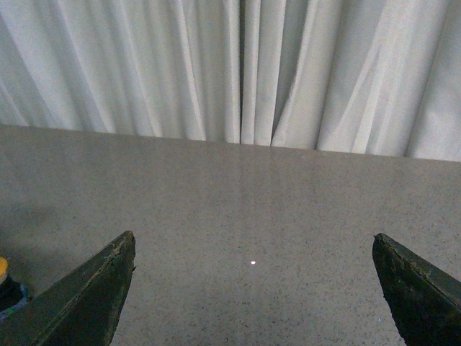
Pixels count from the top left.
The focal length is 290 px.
In the wrist camera view, aligning the jaws with the yellow button takes a move of 9.9 in to the left and 6.4 in down.
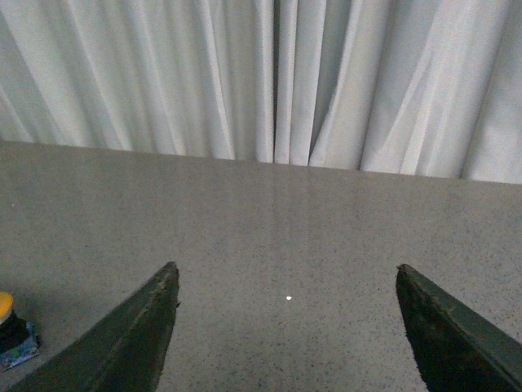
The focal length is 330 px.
In the wrist camera view, aligning the jaws with the yellow button takes a move of 9.8 in to the left and 6.4 in down.
